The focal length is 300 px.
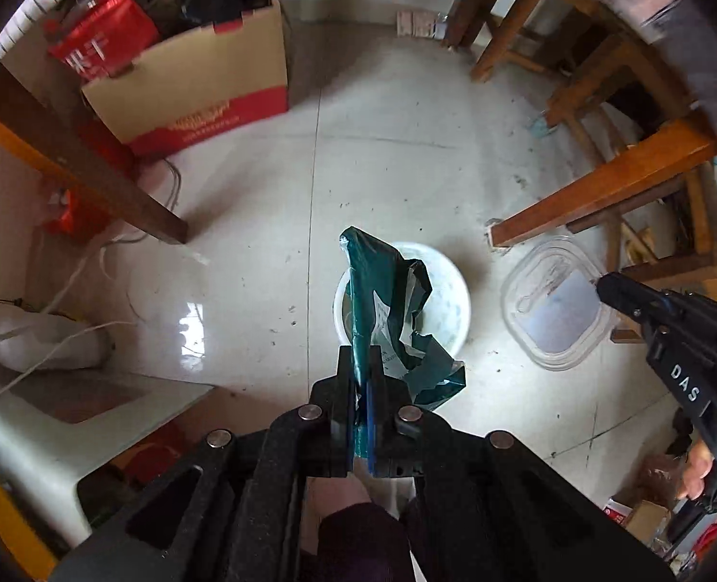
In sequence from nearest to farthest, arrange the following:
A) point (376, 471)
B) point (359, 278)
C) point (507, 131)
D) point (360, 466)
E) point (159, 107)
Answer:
point (376, 471) < point (359, 278) < point (159, 107) < point (360, 466) < point (507, 131)

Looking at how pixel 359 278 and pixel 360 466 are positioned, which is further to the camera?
pixel 360 466

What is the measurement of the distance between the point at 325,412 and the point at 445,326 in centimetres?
37.0

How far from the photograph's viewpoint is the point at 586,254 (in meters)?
0.627

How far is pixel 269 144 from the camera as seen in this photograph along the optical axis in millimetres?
552

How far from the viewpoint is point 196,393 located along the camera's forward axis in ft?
1.392

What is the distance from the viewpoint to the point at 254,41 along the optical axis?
0.323 metres

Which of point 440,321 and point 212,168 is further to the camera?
point 212,168

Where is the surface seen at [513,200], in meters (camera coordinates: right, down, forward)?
(0.371, -0.213, 0.609)

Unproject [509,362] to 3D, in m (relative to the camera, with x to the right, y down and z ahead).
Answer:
(0.326, 0.157, 0.566)

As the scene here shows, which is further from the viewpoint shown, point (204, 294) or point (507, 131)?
point (507, 131)

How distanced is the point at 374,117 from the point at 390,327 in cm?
61.2

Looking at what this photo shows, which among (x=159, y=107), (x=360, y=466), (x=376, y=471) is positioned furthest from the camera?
(x=360, y=466)

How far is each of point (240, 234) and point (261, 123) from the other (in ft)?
0.872

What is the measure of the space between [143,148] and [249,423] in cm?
61.3

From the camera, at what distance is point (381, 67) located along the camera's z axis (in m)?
0.609

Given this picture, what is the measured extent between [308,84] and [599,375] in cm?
109.7

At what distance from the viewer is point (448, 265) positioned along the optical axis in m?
0.382

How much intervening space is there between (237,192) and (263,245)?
0.426ft

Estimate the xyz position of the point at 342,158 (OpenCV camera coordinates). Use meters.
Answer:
(-0.034, -0.274, 0.567)

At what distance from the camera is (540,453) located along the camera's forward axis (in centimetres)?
55.6

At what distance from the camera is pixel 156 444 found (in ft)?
1.155

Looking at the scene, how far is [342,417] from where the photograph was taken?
0.263 feet
